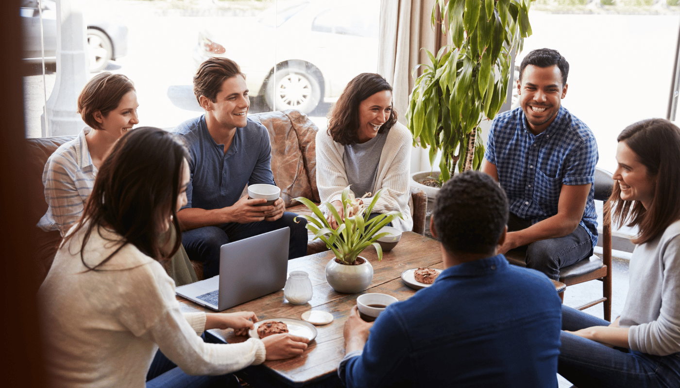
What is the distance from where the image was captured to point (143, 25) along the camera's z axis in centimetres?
312

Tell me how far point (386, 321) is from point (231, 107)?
5.59 feet

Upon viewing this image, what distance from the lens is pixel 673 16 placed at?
357cm

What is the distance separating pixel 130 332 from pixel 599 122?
3777 millimetres

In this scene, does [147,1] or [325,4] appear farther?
[325,4]

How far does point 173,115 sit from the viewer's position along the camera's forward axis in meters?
3.37

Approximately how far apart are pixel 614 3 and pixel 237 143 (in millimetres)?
2866

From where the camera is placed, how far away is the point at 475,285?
101 centimetres

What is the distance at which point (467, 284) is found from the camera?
3.31ft

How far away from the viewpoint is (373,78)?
271 cm

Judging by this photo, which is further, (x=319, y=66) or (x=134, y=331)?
(x=319, y=66)

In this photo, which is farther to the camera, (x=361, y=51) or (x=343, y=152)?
(x=361, y=51)

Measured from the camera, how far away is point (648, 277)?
58.6 inches

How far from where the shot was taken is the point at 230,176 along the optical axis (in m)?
2.61

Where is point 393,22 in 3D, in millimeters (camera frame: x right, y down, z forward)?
(409, -1307, 4098)

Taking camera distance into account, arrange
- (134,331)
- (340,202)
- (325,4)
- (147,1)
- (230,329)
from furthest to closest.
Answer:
1. (325,4)
2. (147,1)
3. (340,202)
4. (230,329)
5. (134,331)

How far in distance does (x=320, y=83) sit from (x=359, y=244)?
8.33ft

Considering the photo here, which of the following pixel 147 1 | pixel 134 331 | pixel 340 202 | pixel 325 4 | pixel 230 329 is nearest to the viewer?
pixel 134 331

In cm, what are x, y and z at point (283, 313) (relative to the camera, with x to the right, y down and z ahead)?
(-17, 36, 164)

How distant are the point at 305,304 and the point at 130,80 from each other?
1.21 metres

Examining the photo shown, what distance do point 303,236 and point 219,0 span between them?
1.71m

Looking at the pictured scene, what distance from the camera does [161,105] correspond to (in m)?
3.30

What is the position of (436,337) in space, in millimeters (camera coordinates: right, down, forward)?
(174, 259, 969)
